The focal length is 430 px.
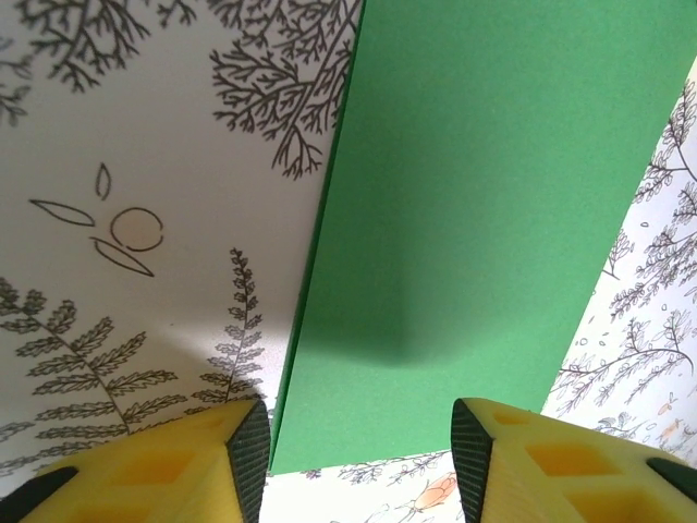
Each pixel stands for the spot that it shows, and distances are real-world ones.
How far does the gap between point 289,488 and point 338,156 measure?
0.282ft

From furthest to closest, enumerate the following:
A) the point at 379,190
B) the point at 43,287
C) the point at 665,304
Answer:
1. the point at 665,304
2. the point at 379,190
3. the point at 43,287

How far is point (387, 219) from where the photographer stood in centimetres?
8.6

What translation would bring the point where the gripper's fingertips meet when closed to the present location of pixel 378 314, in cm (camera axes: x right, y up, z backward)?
(0.4, 2.3, -0.3)

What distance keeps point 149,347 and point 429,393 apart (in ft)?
0.249

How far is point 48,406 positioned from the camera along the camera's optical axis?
0.071 meters

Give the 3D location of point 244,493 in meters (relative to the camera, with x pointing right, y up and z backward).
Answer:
(-0.019, -0.042, -0.076)

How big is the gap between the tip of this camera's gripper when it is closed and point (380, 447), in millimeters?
33

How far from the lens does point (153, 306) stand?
0.071m

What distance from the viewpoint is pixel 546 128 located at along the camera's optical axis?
96 mm

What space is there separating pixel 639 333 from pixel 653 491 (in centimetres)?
14.0

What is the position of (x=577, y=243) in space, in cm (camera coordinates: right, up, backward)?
(6.5, 0.5, -12.1)

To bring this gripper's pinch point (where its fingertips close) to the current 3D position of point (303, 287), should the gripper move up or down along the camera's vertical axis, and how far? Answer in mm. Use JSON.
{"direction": "up", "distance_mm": 29}

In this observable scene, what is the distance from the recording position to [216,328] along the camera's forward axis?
79 millimetres

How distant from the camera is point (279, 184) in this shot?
0.238 ft

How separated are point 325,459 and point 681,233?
14.5 cm

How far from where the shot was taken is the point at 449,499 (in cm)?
15.6

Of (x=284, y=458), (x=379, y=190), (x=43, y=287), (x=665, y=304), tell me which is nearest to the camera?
(x=43, y=287)

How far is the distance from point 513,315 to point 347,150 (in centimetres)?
7.4

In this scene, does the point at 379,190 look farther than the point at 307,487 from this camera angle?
No

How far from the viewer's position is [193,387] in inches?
3.24

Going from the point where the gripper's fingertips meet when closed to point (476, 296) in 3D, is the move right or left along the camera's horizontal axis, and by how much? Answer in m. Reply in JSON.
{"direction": "right", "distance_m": 0.030}

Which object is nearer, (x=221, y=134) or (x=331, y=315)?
(x=221, y=134)

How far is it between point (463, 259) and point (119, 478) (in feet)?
0.263

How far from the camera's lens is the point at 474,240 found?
0.101 m

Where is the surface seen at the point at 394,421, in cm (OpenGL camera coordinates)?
(1.2, -4.4, -11.8)
